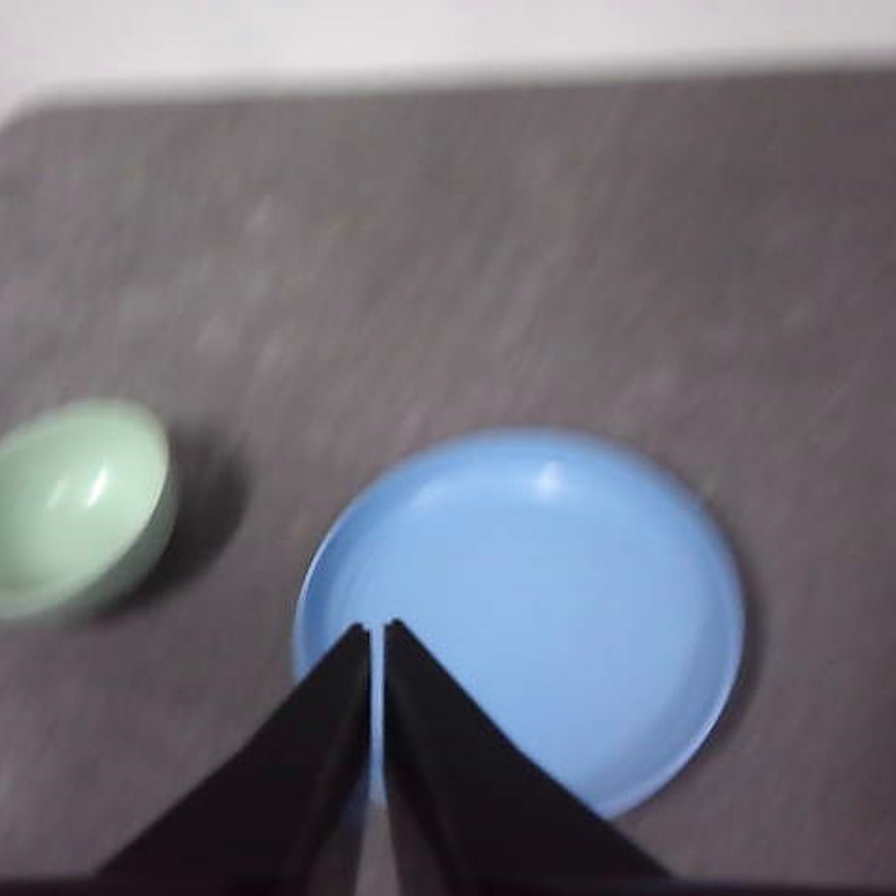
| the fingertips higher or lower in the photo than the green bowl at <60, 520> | lower |
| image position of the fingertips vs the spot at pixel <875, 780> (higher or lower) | higher |
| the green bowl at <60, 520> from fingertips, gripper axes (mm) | left by 191 / down by 157 / forward by 364 |
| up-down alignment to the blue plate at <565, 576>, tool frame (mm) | down by 138 |
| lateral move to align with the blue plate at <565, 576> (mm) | right by 94 |
